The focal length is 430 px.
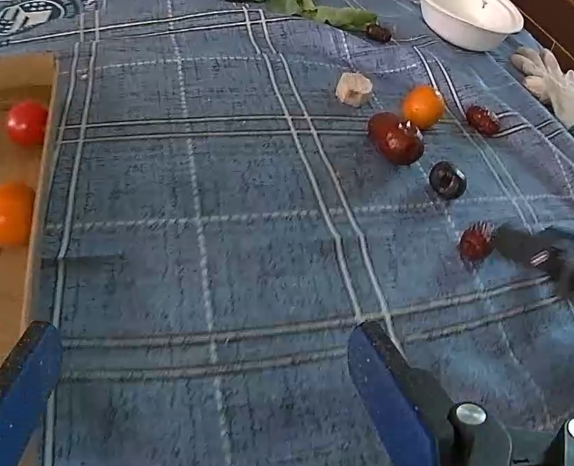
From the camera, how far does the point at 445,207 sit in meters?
0.26

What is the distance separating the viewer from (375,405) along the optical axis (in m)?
0.10

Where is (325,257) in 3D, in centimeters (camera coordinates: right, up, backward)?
(2.0, -1.3, -22.0)

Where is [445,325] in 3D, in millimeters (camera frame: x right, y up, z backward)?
(83, -48, -207)

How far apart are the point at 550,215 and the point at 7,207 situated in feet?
1.16

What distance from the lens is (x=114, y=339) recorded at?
168 millimetres

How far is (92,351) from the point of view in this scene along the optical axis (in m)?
0.16

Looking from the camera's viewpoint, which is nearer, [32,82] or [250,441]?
[250,441]

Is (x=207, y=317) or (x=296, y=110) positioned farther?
(x=296, y=110)

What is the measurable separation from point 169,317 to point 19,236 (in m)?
0.08

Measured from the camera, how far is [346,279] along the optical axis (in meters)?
0.21

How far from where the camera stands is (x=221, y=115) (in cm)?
27.9

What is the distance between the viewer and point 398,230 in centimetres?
24.3

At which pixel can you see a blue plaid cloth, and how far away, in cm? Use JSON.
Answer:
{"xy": [207, 195], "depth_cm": 23.2}

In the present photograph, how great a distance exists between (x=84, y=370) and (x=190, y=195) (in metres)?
0.11

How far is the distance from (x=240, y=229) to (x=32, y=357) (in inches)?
5.61

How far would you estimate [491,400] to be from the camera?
183 millimetres
